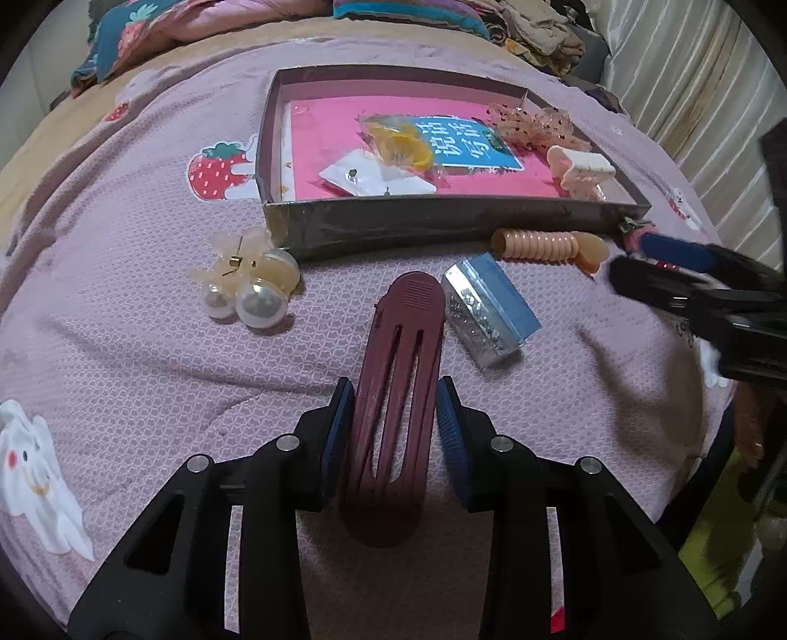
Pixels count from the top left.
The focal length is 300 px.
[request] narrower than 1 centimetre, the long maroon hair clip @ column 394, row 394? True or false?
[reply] False
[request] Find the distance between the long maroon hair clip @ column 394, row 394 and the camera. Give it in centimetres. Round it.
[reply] 11 centimetres
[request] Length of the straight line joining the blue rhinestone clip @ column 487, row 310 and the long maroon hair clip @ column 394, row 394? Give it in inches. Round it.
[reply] 2 inches
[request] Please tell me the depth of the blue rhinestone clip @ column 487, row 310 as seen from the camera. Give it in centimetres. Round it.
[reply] 12 centimetres
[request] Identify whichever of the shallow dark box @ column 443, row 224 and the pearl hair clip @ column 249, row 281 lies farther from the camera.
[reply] The shallow dark box
